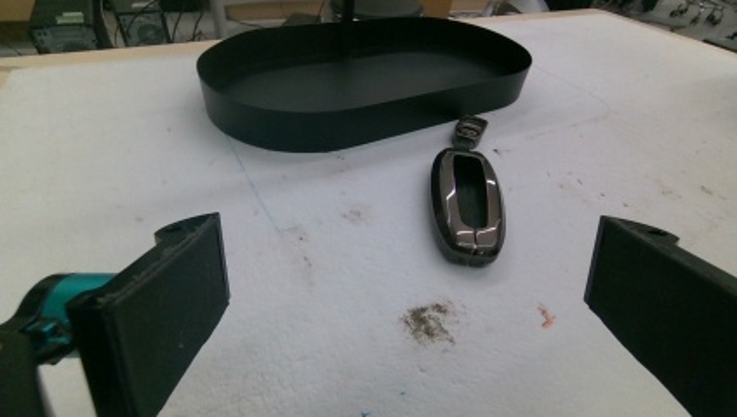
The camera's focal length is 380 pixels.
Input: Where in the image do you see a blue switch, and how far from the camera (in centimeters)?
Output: No blue switch in this image
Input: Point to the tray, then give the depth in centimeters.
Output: (348, 131), 25.2cm
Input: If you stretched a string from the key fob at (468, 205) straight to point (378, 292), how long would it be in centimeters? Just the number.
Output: 7.2
